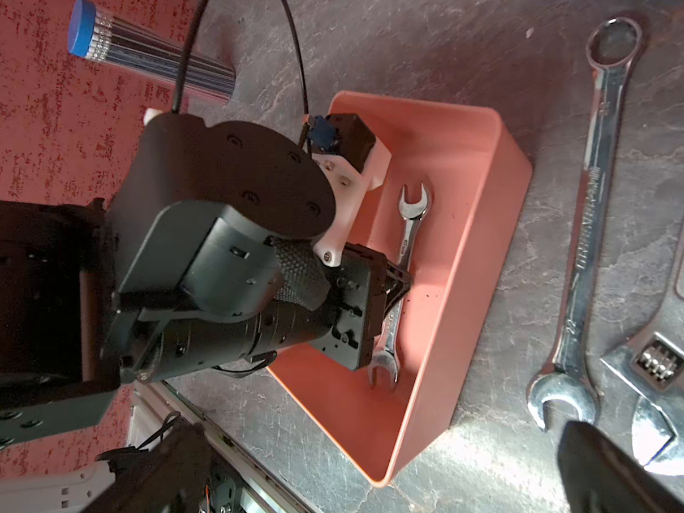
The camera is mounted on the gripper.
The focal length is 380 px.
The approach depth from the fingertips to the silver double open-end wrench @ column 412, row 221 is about 9.6 in.
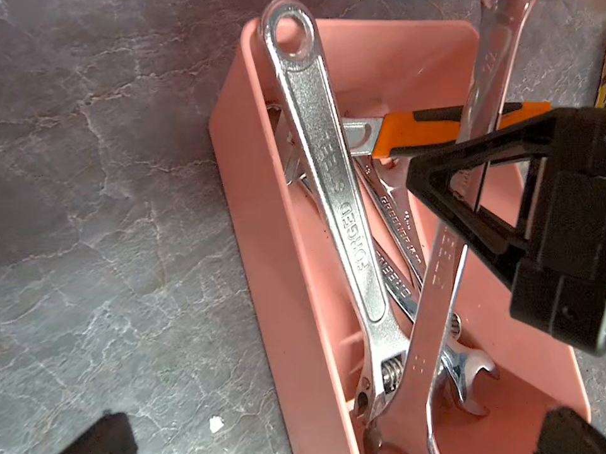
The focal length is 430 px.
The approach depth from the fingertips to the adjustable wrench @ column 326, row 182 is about 4.6 in.
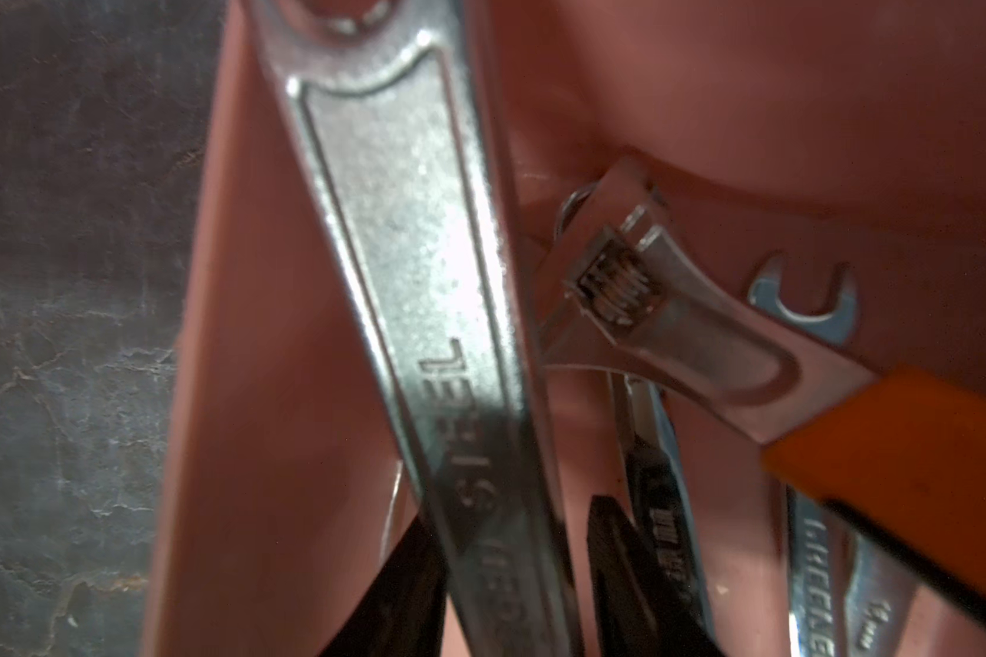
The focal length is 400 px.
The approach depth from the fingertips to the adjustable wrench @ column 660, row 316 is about 0.4 in.
